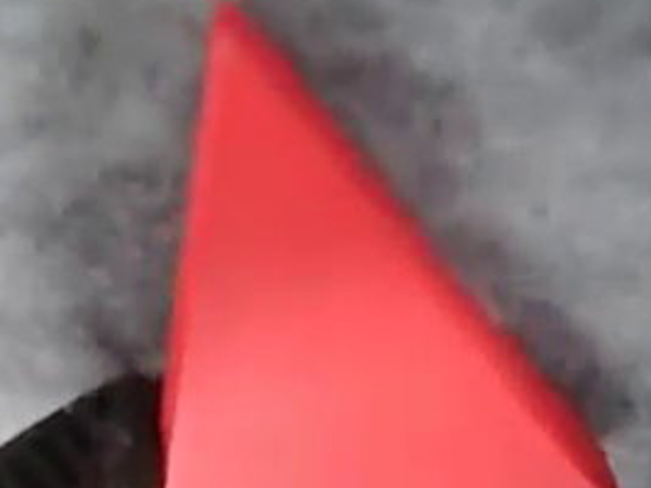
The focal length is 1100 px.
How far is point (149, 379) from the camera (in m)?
0.113
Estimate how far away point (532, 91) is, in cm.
9.4
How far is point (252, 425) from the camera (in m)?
0.111
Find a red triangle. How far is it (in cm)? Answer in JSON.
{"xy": [325, 359], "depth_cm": 10.8}
